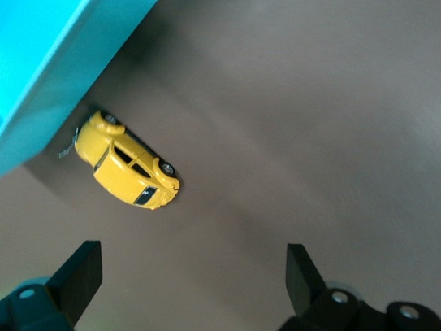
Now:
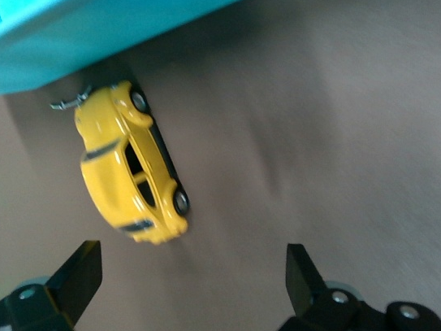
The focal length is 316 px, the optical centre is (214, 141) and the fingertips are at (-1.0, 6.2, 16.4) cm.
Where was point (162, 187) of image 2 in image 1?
[150, 164]
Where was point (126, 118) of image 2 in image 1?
[106, 133]
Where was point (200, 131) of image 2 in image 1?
[156, 118]
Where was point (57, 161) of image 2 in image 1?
[79, 188]
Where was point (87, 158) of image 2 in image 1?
[95, 170]
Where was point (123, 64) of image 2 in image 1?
[90, 102]
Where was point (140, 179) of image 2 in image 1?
[132, 164]
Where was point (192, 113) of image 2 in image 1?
[146, 110]
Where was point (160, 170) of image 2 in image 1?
[143, 154]
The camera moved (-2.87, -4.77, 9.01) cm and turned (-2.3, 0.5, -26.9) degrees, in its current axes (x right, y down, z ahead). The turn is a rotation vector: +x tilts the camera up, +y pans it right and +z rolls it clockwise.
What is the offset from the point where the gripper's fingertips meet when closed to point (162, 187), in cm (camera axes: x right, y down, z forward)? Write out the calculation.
Match in image 1: (150, 164)
Lens distortion: small
Without the rotation = (150, 164) rotated by (2.3, -0.5, 26.9) degrees = (147, 120)
Disparity in y = 120 - 187 = -67 px
Pixels from centre = 120 - 141 = -21 px
Depth = (focal length × move down - pixels from centre × move ahead) / disparity = (316 × (-4.77) - (-21) × 9.01) / (-67) = (-1507.32 - (-189.21)) / (-67) = -1318.11 / (-67) = 19.7 cm
Right of the camera = (x - centre x) × depth / focal length = (162 - 214) × 19.7 / 316 = -3.2 cm
Down from the camera = (y - centre y) × depth / focal length = (187 - 141) × 19.7 / 316 = 2.9 cm
Offset = (right, down, depth) - fingertips = (-3.2, 2.9, 19.7) - (-1.0, 6.2, 16.4) = (-2.2, -3.3, 3.3) cm
Would closing now pinch that exact spot? no
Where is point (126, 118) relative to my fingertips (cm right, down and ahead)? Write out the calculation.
Match in image 1: (106, 133)
Lens distortion: small
Without the rotation = (106, 133) rotated by (2.3, -0.5, 26.9) degrees = (121, 72)
Disparity in y = 72 - 118 = -46 px
Pixels from centre = 72 - 141 = -69 px
Depth = (focal length × move down - pixels from centre × move ahead) / disparity = (316 × (-4.77) - (-69) × 9.01) / (-46) = (-1507.32 - (-621.69)) / (-46) = -885.63 / (-46) = 19.3 cm
Right of the camera = (x - centre x) × depth / focal length = (126 - 214) × 19.3 / 316 = -5.4 cm
Down from the camera = (y - centre y) × depth / focal length = (118 - 141) × 19.3 / 316 = -1.4 cm
Offset = (right, down, depth) - fingertips = (-5.4, -1.4, 19.3) - (-1.0, 6.2, 16.4) = (-4.4, -7.6, 2.9) cm
Would closing now pinch that exact spot? no
